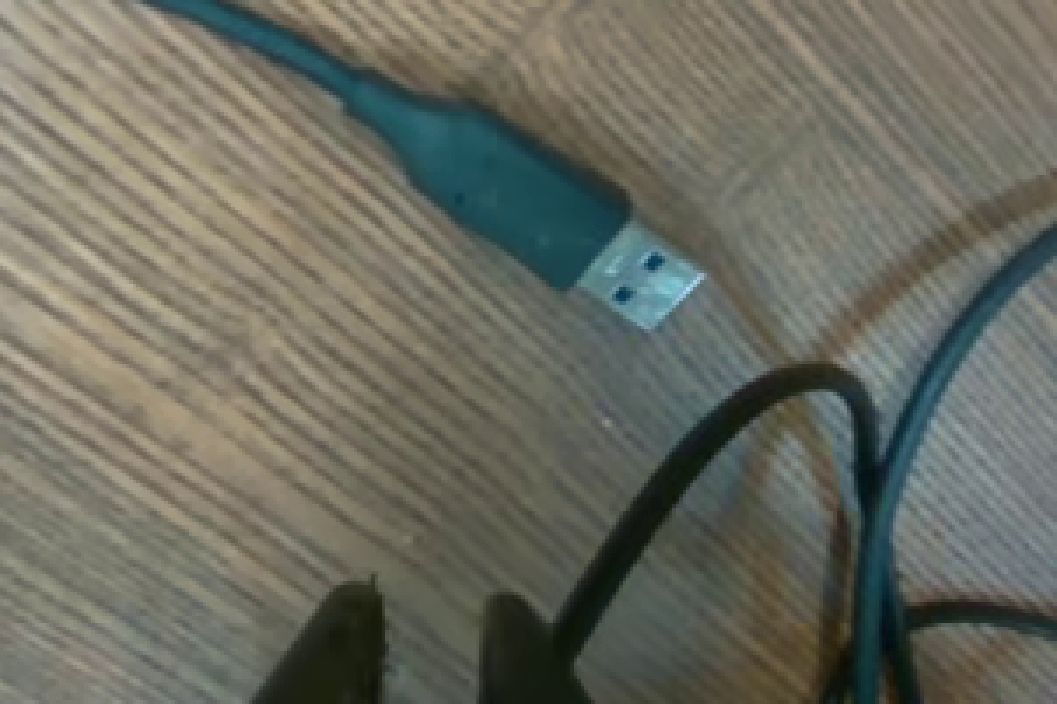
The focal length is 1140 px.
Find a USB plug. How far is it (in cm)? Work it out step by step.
Pixel: (516, 190)
Opposite edges: (358, 82), (682, 303)
Size in pixels = sqrt((682 - 358)^2 + (303 - 82)^2) = 392 px
Physical size ≈ 5.3 cm
Depth = focal length * physical size / size in pixels = 1140 * 5.3 / 392 = 15.4 cm
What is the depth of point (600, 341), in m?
0.16
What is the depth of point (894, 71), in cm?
16.1
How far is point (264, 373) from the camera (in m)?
0.15
